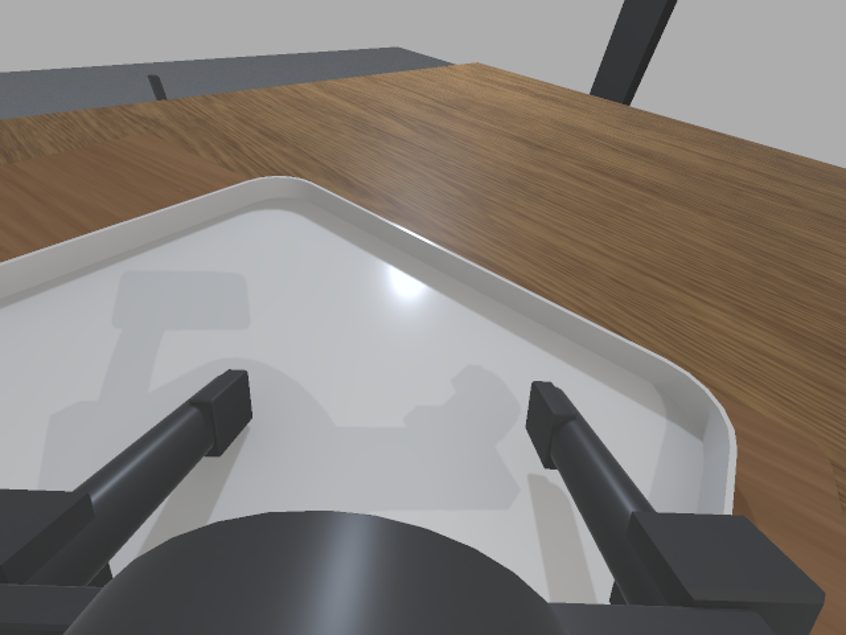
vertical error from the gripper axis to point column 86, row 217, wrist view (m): 0.063 up
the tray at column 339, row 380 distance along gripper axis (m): 0.020
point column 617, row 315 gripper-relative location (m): 0.124 right, 0.009 up, 0.082 forward
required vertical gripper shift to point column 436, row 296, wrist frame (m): 0.022 up
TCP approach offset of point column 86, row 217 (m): 0.108
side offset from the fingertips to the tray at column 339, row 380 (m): 0.023 left
